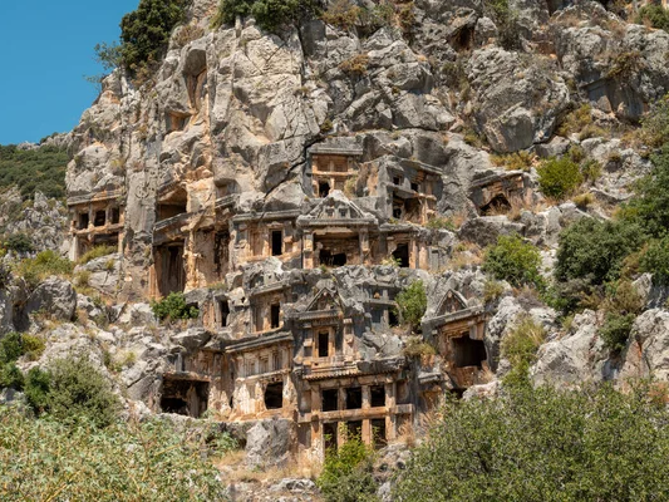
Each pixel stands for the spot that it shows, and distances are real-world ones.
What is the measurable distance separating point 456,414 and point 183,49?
4311cm

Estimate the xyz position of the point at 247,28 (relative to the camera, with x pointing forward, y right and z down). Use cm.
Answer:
(6319, -541, -1393)

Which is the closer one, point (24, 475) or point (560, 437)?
point (24, 475)

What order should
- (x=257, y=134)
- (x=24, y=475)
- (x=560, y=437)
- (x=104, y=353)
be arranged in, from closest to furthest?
1. (x=24, y=475)
2. (x=560, y=437)
3. (x=104, y=353)
4. (x=257, y=134)

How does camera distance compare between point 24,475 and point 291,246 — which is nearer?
point 24,475

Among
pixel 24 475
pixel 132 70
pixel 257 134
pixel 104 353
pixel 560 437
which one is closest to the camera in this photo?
pixel 24 475

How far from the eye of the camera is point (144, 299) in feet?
203

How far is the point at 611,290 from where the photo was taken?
3762cm

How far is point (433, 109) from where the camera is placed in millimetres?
63234

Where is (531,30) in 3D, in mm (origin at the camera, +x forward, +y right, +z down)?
(67221, 13058, -14599)

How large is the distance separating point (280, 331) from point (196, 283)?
11.2 m

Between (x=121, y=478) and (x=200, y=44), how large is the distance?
46938 millimetres

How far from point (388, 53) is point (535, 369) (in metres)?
31.9

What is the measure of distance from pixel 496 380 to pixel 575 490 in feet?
54.3

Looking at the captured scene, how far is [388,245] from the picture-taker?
56.7 m

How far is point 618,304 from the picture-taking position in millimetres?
36090

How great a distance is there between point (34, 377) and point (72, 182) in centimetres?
2892

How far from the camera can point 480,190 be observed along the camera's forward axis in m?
60.1

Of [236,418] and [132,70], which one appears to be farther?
[132,70]

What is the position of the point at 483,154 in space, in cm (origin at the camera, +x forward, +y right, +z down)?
(6120, 902, -580)

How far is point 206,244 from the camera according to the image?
61.6 meters

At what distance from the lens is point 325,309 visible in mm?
49780

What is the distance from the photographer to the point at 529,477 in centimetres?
2485
